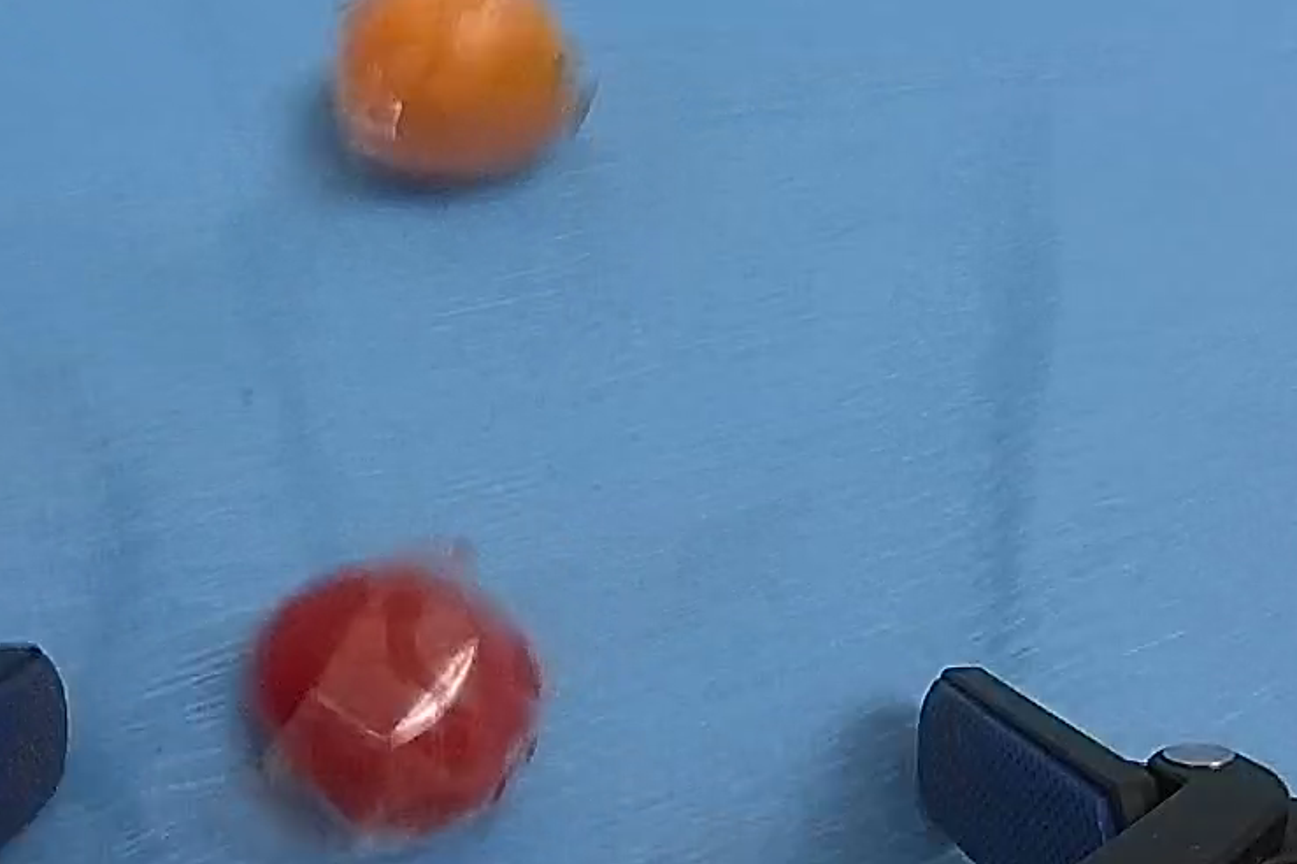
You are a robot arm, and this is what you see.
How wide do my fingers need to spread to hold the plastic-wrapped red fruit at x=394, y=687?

30 mm

